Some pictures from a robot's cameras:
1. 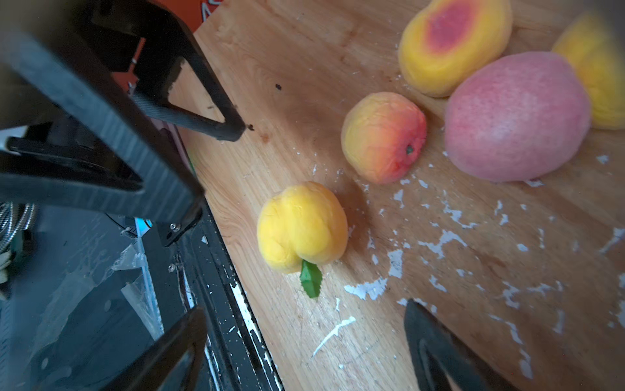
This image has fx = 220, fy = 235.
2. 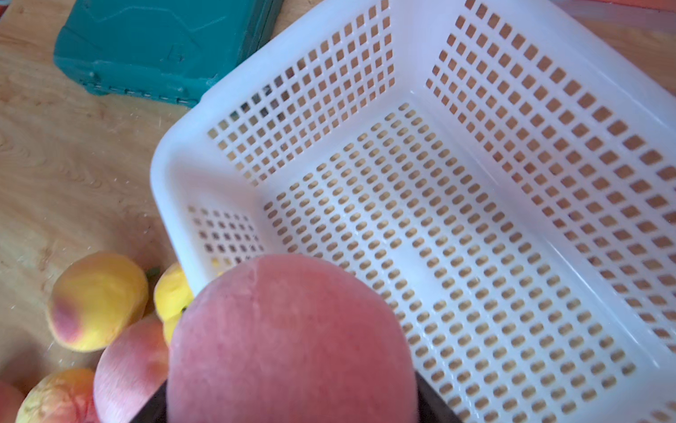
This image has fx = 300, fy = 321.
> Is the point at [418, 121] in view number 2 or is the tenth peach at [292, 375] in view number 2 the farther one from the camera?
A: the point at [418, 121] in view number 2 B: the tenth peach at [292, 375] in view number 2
A
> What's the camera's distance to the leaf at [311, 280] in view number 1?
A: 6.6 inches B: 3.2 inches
A
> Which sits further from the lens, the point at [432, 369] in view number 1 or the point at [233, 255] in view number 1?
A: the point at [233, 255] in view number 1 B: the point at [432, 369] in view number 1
A
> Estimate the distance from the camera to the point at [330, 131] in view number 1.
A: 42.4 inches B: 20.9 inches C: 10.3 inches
C
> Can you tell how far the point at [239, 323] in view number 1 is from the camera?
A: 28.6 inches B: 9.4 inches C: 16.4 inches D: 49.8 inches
B
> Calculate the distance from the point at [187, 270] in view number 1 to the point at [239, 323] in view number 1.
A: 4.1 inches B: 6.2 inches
A
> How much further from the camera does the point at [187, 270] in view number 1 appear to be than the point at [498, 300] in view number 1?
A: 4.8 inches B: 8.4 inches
A
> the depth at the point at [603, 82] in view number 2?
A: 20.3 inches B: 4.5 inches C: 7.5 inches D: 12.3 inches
C
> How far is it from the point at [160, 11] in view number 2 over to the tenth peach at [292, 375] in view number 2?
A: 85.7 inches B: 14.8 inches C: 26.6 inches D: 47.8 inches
B
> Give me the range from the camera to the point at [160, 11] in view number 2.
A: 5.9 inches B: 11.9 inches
B
